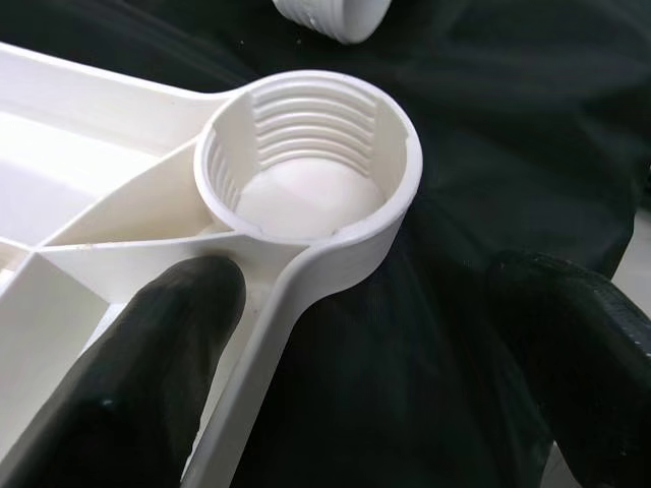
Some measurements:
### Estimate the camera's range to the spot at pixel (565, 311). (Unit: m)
About 0.068 meters.

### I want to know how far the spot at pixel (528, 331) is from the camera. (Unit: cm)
It's 8.1 centimeters away.

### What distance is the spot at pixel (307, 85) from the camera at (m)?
The spot at pixel (307, 85) sits about 0.119 meters away.

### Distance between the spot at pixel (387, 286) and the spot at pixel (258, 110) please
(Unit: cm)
Best guess: 6.4 centimeters.

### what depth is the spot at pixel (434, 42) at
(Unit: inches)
Its depth is about 6.8 inches.

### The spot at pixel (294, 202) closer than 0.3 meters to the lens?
Yes

